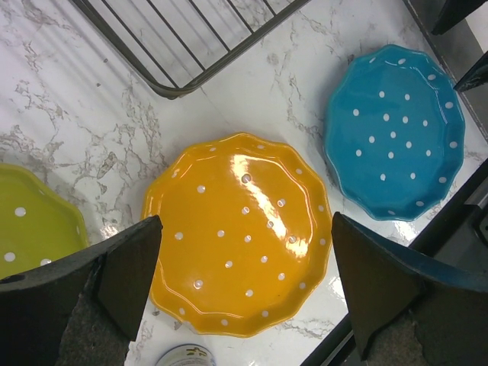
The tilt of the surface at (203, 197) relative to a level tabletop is 2 degrees.
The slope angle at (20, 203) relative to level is 3 degrees.
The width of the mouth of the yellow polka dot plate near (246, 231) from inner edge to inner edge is 18.3 cm.
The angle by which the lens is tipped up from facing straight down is 17 degrees.
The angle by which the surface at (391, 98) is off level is 2 degrees.
